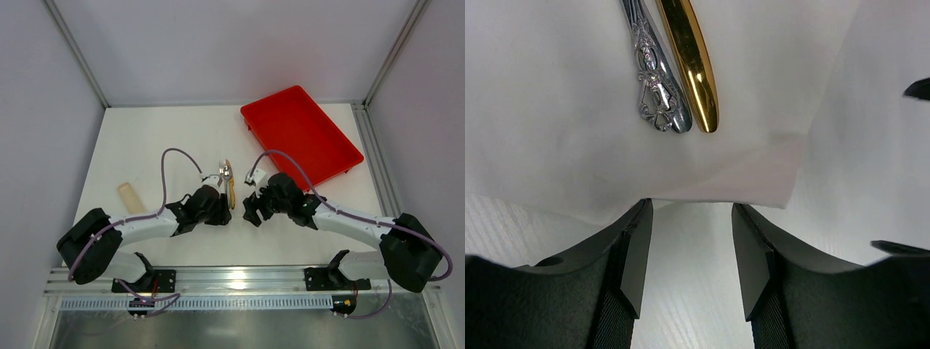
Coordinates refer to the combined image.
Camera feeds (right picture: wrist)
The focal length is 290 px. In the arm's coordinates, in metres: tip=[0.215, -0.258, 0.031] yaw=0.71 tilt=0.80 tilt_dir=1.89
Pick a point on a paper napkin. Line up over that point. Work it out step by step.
Paper napkin: pixel (552, 109)
Going straight down, the gripper lands at: (680, 202)
Gap right in the image ≈ -0.063 m
Gap up in the image ≈ 0.052 m
Image right, in the arm's axes = (cos(yaw), sin(yaw)) = (cos(0.71), sin(0.71)) = (0.758, 0.652)
Image up, in the arm's axes = (-sin(yaw), cos(yaw)) = (-0.652, 0.758)
Move = gap right × image right + gap up × image up = -0.063 × (0.758, 0.652) + 0.052 × (-0.652, 0.758) = (-0.082, -0.002) m
New position = tip + move = (0.215, -0.258) + (-0.082, -0.002) = (0.133, -0.260) m
Distance to move = √((-0.082)² + (-0.002)²) = 0.082 m
Lined up before the move (within 0.02 m)? 0.082 ≥ 0.02, so no
